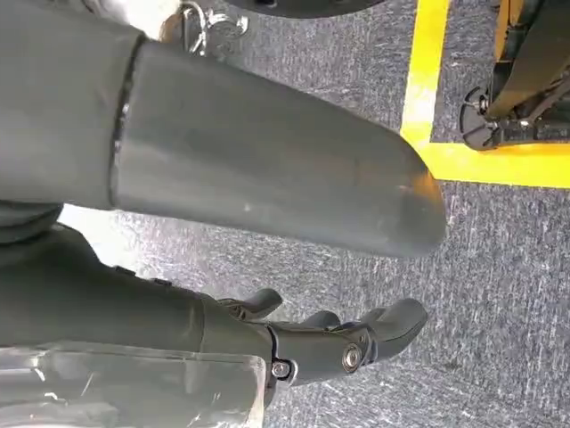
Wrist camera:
Depth reading at point (x=459, y=290) in centimetres? Digits only. Answer: 59.2
Point (x=488, y=382) vs point (x=366, y=380): is the first one nearer the camera? Answer: yes
Guess how far point (x=284, y=74) is from the lens. Answer in centimetres. Digits only. Answer: 91.7
what is distance of point (x=526, y=177) to the camera
Answer in centimetres. Digits only. Answer: 52.4
For the log: distance between point (x=438, y=52) and point (x=366, y=380) in centimetres? Digits only. Answer: 60.7
Please compare point (x=332, y=268) and point (x=438, y=52) and say which is nearer to the camera. Answer: point (x=438, y=52)
